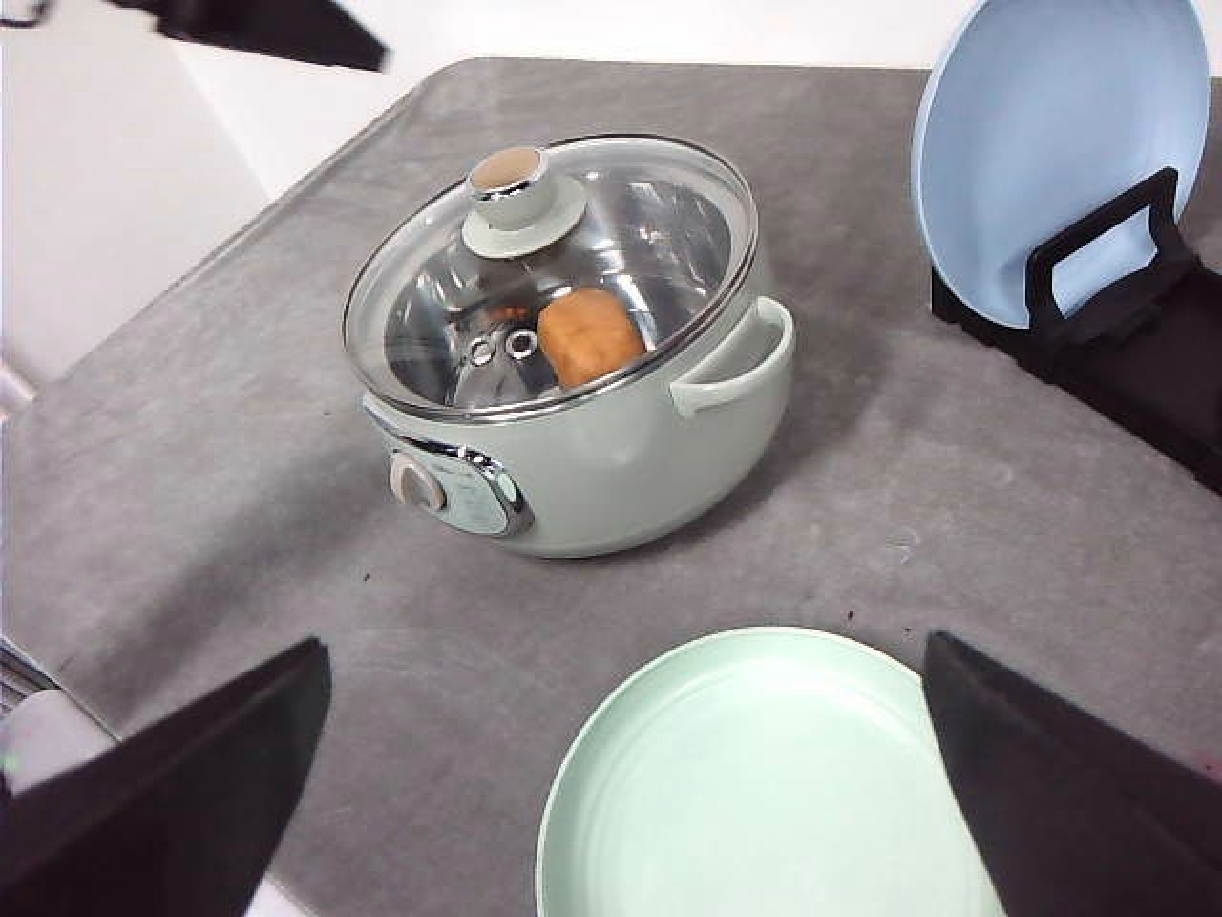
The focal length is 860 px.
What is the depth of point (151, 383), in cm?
76.8
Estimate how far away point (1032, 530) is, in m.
0.449
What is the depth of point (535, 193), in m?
0.440
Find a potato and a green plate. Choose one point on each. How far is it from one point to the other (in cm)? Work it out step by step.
Potato: pixel (590, 335), depth: about 49.0 cm
Green plate: pixel (762, 805), depth: about 38.6 cm
Offset across the image: about 23.8 cm
Depth offset = 49.0 - 38.6 = 10.4 cm
Straight-line distance = sqrt(offset across the image^2 + depth offset^2) = sqrt(23.8^2 + 10.4^2) = 26.0 cm
